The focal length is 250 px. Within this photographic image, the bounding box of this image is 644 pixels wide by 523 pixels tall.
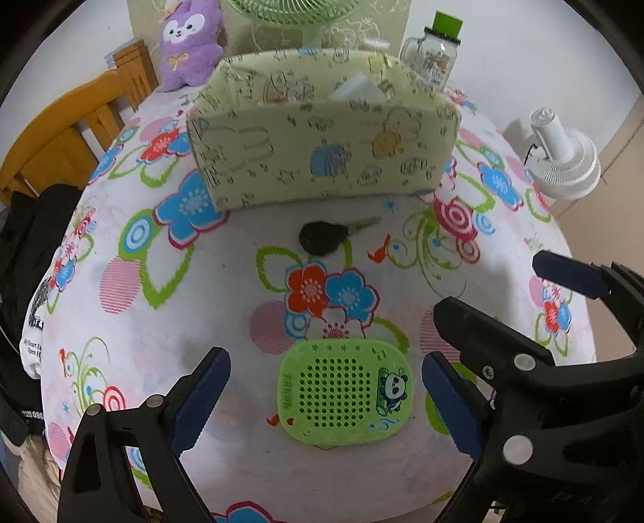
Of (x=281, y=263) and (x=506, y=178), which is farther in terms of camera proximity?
(x=506, y=178)

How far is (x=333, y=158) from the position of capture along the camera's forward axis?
16.4 centimetres

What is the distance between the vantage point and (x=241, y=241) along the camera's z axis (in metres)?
0.194

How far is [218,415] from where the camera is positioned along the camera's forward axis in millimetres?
143

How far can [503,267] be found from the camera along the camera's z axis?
20.7 centimetres

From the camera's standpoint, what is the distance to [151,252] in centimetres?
18.5

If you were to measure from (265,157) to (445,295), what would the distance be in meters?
0.177

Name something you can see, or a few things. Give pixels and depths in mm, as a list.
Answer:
- patterned storage box (322, 153): 158 mm
- key (322, 237): 196 mm
- green plastic case (343, 396): 148 mm

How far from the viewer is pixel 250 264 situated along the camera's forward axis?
0.187 metres

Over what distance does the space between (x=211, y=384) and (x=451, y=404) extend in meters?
0.097

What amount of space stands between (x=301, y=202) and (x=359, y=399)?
16.7cm

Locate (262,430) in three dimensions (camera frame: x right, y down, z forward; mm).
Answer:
(-42, 102, 143)

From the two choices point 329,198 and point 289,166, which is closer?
point 289,166

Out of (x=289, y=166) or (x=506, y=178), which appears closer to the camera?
(x=289, y=166)

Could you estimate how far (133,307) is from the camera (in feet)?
0.540

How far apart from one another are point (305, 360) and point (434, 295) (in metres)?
0.115

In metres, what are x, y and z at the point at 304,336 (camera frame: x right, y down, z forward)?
(-0.014, 0.039, 0.169)

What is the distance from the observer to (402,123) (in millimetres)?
139
